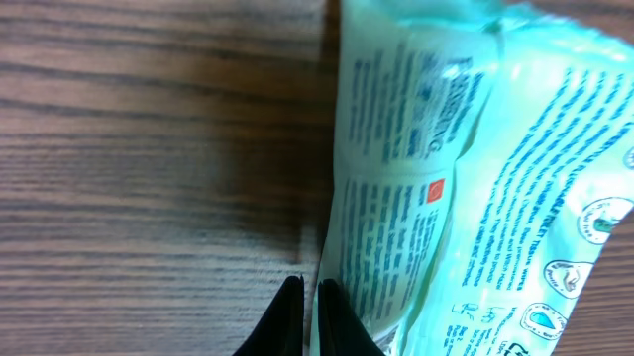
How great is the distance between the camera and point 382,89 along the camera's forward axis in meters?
0.09

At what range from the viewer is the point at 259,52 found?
8.5cm

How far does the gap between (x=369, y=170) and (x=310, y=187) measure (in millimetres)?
18

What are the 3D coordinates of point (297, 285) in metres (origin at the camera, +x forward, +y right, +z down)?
(0.086, -0.004, 0.029)

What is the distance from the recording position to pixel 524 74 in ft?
0.28

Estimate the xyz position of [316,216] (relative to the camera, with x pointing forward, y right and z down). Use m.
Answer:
(0.102, 0.001, 0.012)

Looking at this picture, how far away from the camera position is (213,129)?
9.1 centimetres

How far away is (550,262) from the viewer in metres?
0.11

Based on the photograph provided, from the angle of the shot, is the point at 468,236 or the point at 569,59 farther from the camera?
the point at 468,236

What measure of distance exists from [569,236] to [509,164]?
3.7 cm

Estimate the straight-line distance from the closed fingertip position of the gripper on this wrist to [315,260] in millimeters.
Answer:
14

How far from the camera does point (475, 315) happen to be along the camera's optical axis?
0.12 metres

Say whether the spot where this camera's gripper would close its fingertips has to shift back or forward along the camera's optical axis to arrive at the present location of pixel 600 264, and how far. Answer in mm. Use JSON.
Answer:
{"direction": "forward", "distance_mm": 22}

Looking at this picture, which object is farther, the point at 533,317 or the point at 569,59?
the point at 533,317

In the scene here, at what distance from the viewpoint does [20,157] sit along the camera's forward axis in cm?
8.9

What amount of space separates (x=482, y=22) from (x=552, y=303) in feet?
0.34

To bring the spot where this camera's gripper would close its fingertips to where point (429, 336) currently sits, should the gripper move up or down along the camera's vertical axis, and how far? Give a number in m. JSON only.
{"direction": "down", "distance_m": 0.025}

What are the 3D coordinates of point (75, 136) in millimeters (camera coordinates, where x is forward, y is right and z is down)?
(88, -66, -11)

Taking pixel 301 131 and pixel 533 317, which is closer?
pixel 301 131

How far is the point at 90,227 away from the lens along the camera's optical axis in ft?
0.32

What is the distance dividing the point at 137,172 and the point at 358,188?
0.213 ft

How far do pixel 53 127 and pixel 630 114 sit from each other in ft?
0.54

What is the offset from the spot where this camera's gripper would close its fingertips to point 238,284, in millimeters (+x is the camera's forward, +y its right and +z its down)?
(13, -25, 1)

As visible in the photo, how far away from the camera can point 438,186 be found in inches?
3.85

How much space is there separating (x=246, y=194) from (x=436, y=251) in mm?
66
